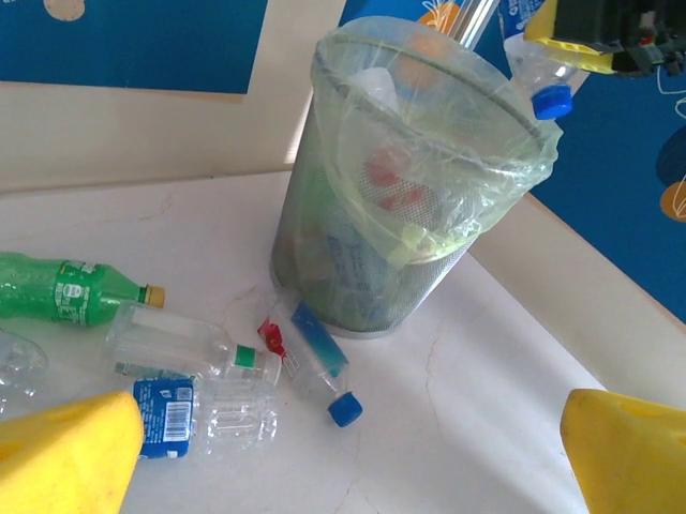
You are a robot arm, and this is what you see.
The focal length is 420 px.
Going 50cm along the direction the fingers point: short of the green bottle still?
Nope.
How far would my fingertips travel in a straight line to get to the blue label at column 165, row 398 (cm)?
29.4cm.
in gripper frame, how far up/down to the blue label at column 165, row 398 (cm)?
Down: 17.7cm.
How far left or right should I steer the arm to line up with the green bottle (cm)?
Left: 24.4cm.
